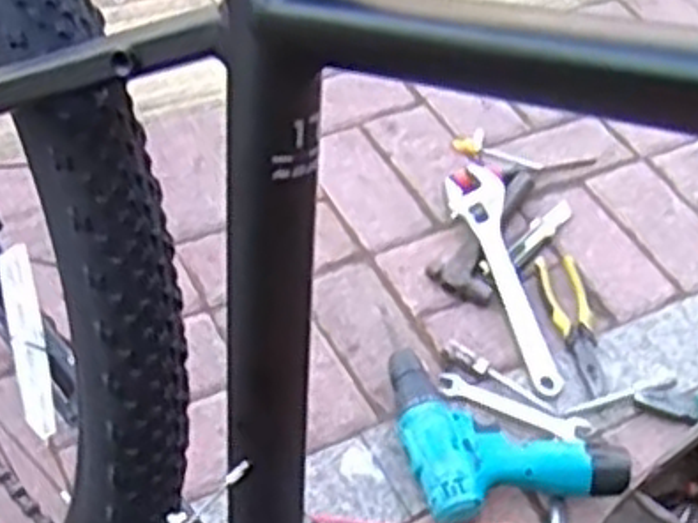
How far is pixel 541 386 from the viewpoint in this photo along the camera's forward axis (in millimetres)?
1058

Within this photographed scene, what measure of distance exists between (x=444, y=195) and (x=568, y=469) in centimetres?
36.4

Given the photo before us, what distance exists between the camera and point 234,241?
40.4 cm

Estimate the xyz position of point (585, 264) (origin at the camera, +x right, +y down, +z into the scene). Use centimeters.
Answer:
(26.1, 0.3, 116.1)

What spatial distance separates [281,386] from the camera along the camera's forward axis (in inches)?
17.11

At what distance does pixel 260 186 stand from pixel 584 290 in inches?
31.67

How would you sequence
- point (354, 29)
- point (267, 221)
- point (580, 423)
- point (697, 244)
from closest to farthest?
point (354, 29)
point (267, 221)
point (580, 423)
point (697, 244)

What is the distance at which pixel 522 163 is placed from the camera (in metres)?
1.25

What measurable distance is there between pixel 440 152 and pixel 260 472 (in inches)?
33.65

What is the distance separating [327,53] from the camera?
0.34 meters

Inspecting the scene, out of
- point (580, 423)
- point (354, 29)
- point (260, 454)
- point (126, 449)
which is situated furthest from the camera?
point (580, 423)

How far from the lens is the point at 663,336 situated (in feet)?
3.67

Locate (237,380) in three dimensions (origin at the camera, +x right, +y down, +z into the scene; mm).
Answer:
(-46, 50, 430)

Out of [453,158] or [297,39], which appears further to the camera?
[453,158]

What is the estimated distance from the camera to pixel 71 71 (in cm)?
38.8

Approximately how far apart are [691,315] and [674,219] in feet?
0.45

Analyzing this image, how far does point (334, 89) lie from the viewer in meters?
1.29

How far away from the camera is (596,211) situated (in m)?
1.22

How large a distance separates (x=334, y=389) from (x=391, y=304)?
117 millimetres

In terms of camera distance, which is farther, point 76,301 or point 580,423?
point 580,423

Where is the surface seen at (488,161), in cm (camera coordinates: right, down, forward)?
(16.4, -11.8, 123.5)

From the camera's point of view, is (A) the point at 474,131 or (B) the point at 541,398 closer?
(B) the point at 541,398

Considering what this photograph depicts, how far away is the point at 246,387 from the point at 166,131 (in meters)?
0.84
